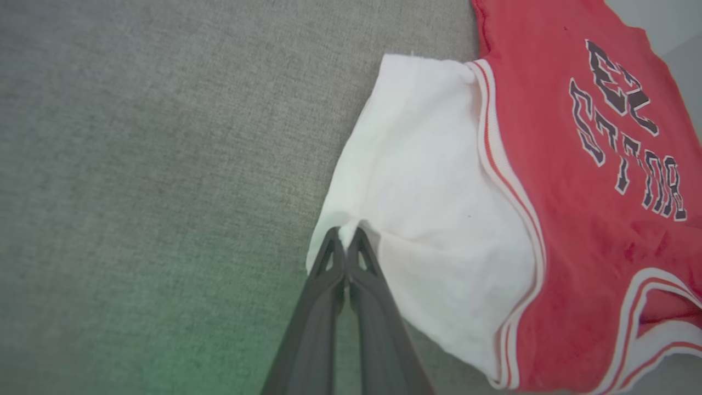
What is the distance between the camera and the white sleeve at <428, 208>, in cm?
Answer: About 11.9 centimetres
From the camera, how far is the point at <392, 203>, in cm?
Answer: About 11.5 centimetres
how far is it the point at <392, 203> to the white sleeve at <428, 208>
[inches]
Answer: About 0.7 inches
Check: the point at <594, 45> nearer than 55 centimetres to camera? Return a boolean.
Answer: True
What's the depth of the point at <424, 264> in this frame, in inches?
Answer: About 4.4 inches
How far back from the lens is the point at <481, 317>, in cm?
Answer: About 11.5 centimetres
